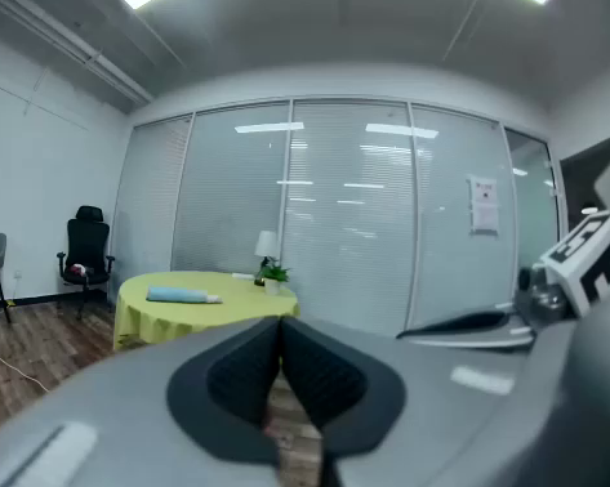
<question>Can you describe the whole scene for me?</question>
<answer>The view is of an indoor room with a wood-look floor and a wall of glass panels with blinds behind them. A round table with a yellow-green cloth stands near the glass, holding a light blue cylindrical item, a white-shaded lamp and a green potted plant. A black office chair is by the white wall on the left, and the gripper's dark jaws are in the foreground.</answer>
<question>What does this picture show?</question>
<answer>It shows an office-like room seen past a gripper, with a cloth-covered round table in front of a glass partition and a black chair off to the left.</answer>
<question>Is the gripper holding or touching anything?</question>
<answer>No, nothing visible.</answer>
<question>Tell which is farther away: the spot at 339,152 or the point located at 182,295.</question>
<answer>The spot at 339,152.</answer>
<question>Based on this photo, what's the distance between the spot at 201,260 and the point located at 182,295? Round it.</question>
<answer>1.0 meters.</answer>
